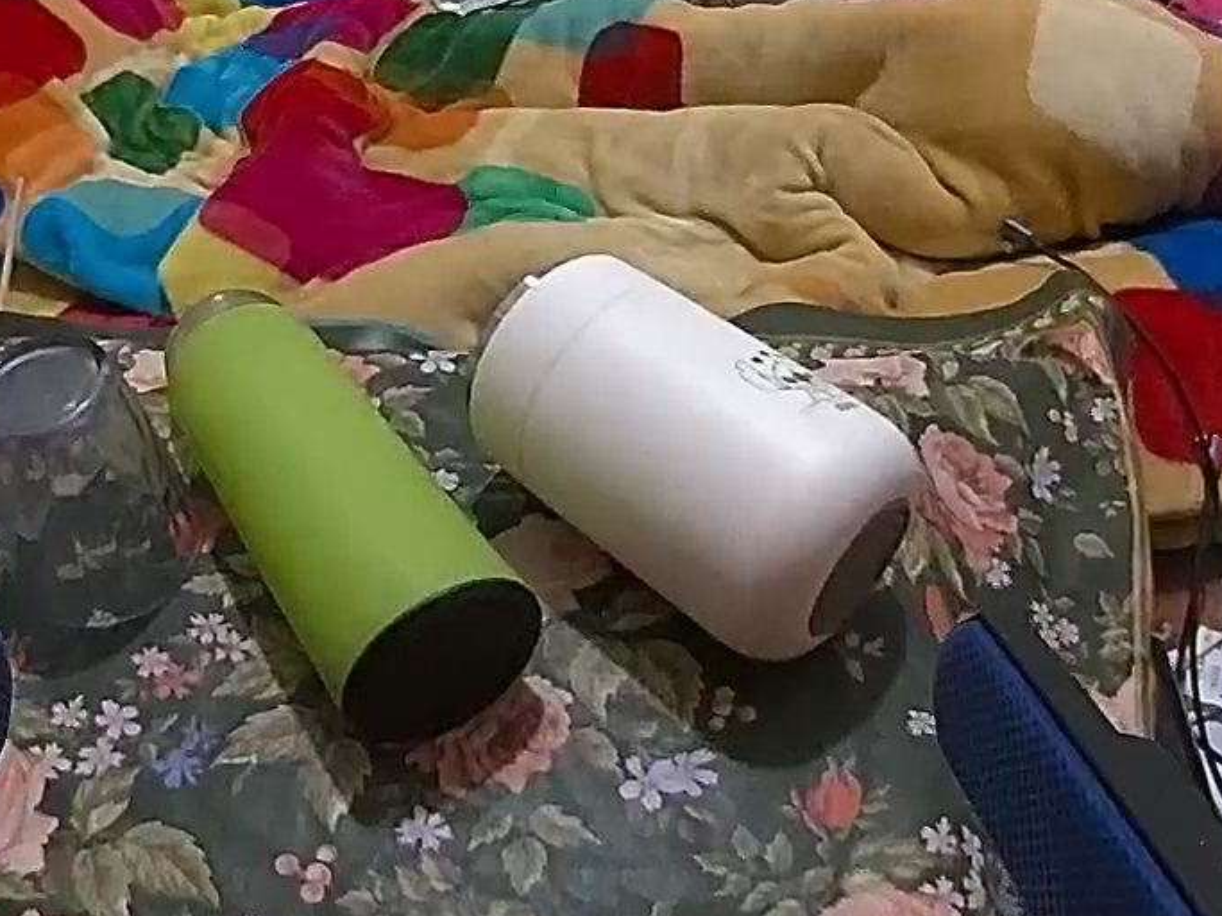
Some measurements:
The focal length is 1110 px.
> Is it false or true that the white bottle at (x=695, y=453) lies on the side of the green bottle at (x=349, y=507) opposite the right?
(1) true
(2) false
(2) false
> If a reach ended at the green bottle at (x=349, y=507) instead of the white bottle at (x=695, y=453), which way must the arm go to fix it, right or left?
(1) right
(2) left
(1) right
